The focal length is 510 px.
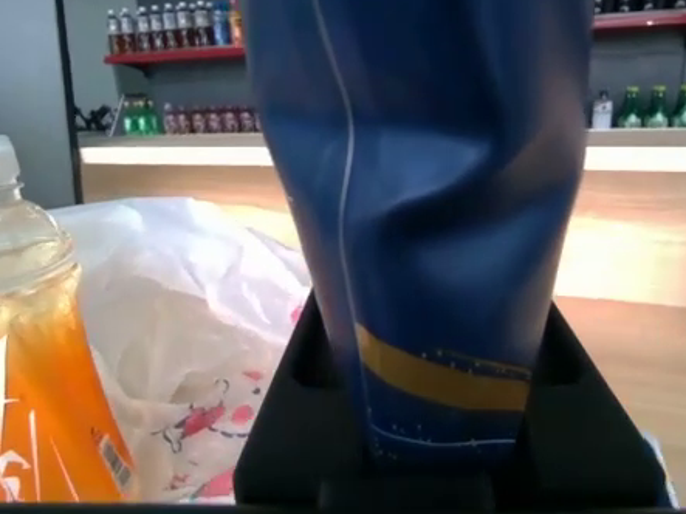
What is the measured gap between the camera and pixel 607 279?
509 mm

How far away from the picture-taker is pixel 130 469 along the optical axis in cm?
31.0

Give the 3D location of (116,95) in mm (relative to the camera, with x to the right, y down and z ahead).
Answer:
(-946, -682, 2191)

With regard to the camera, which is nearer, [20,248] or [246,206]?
[20,248]

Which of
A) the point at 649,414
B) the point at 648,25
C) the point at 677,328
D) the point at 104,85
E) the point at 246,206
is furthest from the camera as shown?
the point at 104,85

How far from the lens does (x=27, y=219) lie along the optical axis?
0.811 ft

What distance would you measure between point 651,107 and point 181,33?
1.736m

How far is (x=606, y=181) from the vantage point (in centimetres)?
47.4

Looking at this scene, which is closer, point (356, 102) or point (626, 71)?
point (356, 102)

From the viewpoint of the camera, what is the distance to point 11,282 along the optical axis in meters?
0.236

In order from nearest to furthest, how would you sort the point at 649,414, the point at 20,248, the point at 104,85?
the point at 20,248
the point at 649,414
the point at 104,85

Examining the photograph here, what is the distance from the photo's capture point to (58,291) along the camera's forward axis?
0.257 m

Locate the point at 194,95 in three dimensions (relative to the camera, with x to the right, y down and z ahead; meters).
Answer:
(-0.593, -0.652, 2.077)

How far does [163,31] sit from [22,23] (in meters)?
1.621

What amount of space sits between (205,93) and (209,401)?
6.192 ft

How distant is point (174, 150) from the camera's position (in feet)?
1.890

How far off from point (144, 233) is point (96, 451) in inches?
5.35

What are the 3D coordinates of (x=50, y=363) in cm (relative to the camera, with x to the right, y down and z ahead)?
(-14.3, 5.2, 25.9)

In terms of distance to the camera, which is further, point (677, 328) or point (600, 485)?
point (677, 328)

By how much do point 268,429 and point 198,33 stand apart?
2.228 metres

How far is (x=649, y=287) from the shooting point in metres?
0.492

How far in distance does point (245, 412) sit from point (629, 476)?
33.7 cm

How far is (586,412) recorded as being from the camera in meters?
0.070
